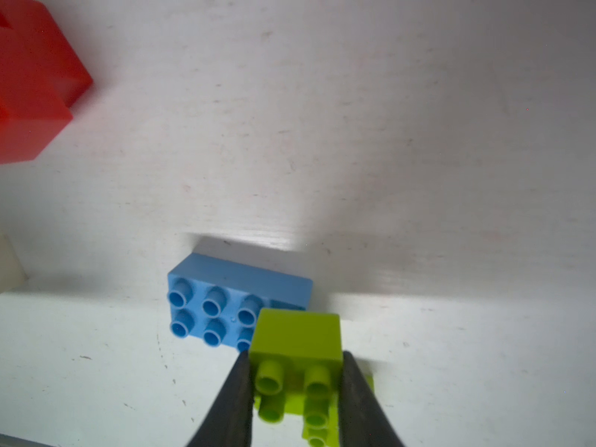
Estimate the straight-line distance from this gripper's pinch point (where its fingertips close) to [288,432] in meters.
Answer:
0.102

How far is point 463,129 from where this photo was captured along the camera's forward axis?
0.087 m

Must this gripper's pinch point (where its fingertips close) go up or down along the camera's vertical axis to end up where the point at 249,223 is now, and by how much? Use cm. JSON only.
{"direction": "up", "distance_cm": 5.0}

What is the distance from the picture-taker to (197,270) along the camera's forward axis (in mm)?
109

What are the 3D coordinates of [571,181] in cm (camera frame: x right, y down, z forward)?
(9.4, -1.3, 8.8)

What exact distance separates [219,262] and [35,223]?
0.334ft

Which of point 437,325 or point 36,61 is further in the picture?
point 437,325

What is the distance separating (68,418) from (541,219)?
324 millimetres

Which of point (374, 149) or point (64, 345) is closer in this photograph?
point (374, 149)

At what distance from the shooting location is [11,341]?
0.551 feet

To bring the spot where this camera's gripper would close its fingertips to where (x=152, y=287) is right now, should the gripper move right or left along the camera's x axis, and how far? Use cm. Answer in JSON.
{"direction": "left", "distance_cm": 7.6}

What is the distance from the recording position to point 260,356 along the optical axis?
8.0 centimetres

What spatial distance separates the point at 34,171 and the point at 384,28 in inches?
6.27

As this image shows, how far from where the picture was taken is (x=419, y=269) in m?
0.107

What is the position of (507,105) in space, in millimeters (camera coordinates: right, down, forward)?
(68, -35, 83)

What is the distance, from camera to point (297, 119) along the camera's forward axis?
0.301ft

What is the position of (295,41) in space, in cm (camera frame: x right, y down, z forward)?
(-0.1, -5.6, 8.3)

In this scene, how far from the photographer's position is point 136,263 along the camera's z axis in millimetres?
127

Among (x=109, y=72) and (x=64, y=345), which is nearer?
(x=109, y=72)

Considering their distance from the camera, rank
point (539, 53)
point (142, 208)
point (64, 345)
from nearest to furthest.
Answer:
1. point (539, 53)
2. point (142, 208)
3. point (64, 345)

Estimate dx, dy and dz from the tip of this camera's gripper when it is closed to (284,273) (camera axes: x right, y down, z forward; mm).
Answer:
(-4, -29, 21)

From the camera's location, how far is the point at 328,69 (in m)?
0.085

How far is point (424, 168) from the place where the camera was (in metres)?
0.093

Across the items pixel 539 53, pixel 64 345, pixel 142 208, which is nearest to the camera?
pixel 539 53

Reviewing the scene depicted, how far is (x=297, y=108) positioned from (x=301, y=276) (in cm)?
6.7

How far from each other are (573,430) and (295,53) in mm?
205

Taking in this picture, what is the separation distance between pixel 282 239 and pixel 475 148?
0.257 ft
